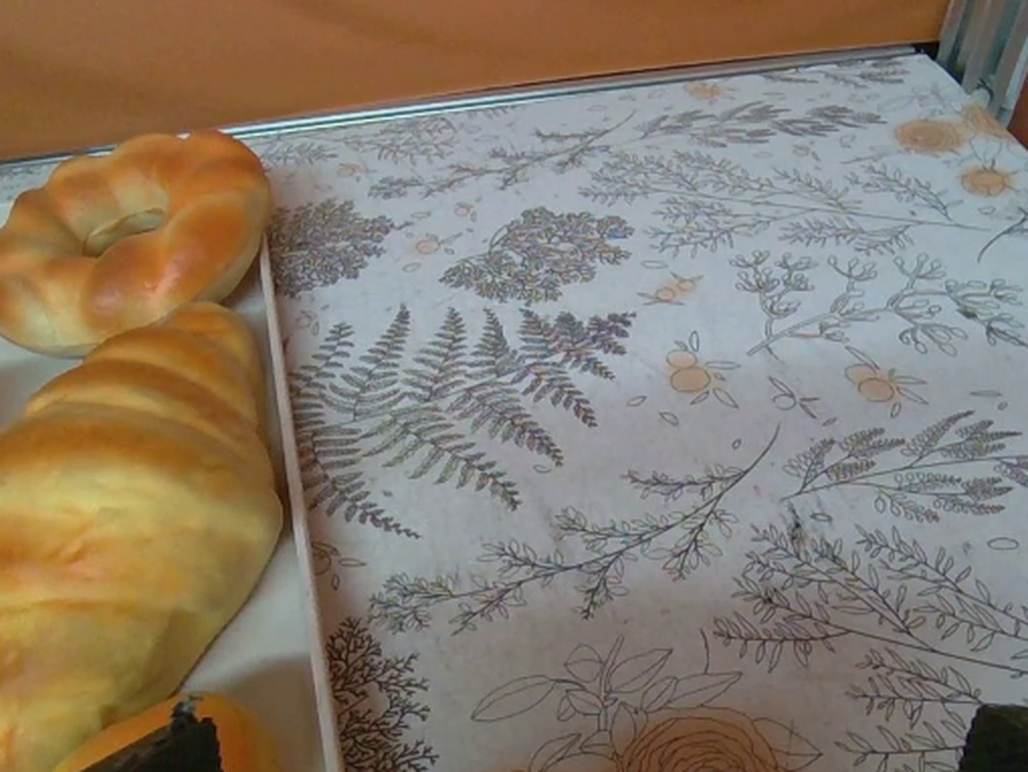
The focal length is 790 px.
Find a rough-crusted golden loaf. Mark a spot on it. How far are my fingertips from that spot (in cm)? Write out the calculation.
Where the fingertips would meet: at (595, 754), depth: about 9.6 cm
Rough-crusted golden loaf: at (106, 528), depth: about 16.8 cm
Ahead = object depth - fingertip depth = 16.8 - 9.6 = 7.2 cm
Right of the fingertips: about -10.4 cm
Down from the fingertips: about -2.4 cm
Distance = sqrt(ahead^2 + right^2 + down^2) = sqrt(7.2^2 + (-10.4)^2 + (-2.4)^2) = 12.9 cm
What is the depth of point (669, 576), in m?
0.204
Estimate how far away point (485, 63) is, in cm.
40.4
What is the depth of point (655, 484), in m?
0.223
